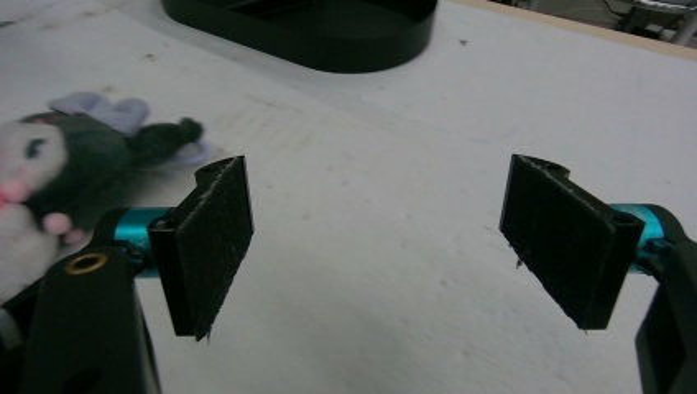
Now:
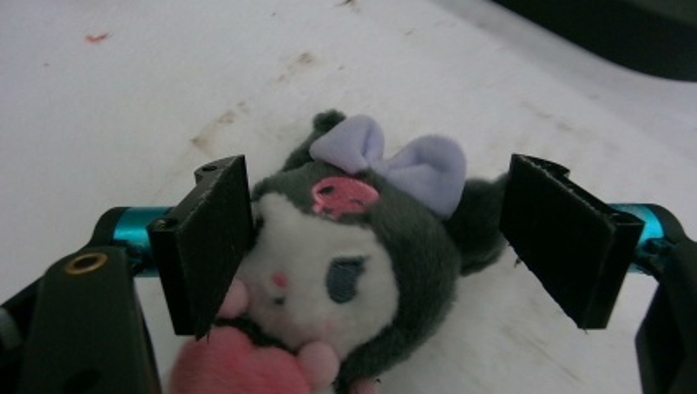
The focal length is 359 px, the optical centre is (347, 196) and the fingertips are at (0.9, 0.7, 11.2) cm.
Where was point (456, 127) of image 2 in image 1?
[198, 112]
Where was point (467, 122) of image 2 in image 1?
[207, 109]
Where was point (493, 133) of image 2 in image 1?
[222, 112]
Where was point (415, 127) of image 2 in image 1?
[171, 115]
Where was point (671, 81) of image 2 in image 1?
[346, 74]
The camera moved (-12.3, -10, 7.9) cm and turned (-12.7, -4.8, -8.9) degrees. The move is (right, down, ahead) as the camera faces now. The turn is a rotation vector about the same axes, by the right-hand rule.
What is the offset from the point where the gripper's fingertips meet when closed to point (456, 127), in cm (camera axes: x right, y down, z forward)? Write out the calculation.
Match in image 1: (198, 112)
Lens distortion: small
Corrected for the turn = (198, 112) rotated by (12.7, 4.8, 8.9) degrees = (243, 4)
Disparity in x = 243 − 456 = -213 px
Pixels from centre = 243 − 347 = -104 px
Depth = (focal length × move right − pixels from centre × move ahead) / disparity = (359 × (-12.3) − (-104) × 7.9) / (-213) = (-4415.7 − (-821.6)) / (-213) = -3594.1 / (-213) = 16.9 cm
Right of the camera = (x − centre x) × depth / focal length = (456 − 347) × 16.9 / 359 = 5.1 cm
Down from the camera = (y − centre y) × depth / focal length = (127 − 196) × 16.9 / 359 = -3.2 cm
Offset = (right, down, depth) − fingertips = (5.1, -3.2, 16.9) − (0.9, 0.7, 11.2) = (4.2, -3.9, 5.7) cm
Between the fingers? no
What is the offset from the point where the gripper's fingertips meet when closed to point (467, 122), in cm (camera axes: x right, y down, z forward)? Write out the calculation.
Match in image 1: (207, 109)
Lens distortion: small
Corrected for the turn = (207, 109) rotated by (12.7, 4.8, 8.9) degrees = (252, 2)
Disparity in x = 252 − 467 = -215 px
Pixels from centre = 252 − 347 = -95 px
Depth = (focal length × move right − pixels from centre × move ahead) / disparity = (359 × (-12.3) − (-95) × 7.9) / (-215) = (-4415.7 − (-750.5)) / (-215) = -3665.2 / (-215) = 17.0 cm
Right of the camera = (x − centre x) × depth / focal length = (467 − 347) × 17.0 / 359 = 5.7 cm
Down from the camera = (y − centre y) × depth / focal length = (122 − 196) × 17.0 / 359 = -3.5 cm
Offset = (right, down, depth) − fingertips = (5.7, -3.5, 17.0) − (0.9, 0.7, 11.2) = (4.8, -4.2, 5.8) cm
Between the fingers? no
